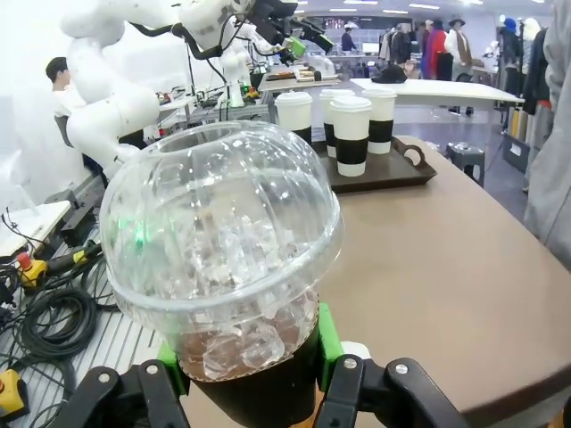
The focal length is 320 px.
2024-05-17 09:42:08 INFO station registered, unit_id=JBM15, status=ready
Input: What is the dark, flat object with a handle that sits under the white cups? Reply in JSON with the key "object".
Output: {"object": "tray"}
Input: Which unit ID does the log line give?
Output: JBM15
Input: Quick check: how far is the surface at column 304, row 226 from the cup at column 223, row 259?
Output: ~1.0 in
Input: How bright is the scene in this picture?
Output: The scene is brightly lit, with the white areas looking washed out.
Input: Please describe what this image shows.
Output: A gripper with green pads holds a clear domed cup of iced dark drink beside a brown table, with white lidded cups on a tray, a white robot arm and a busy room behind.
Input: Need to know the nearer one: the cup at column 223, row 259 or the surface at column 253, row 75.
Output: the cup at column 223, row 259
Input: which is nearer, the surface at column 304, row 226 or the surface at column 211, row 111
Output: the surface at column 304, row 226
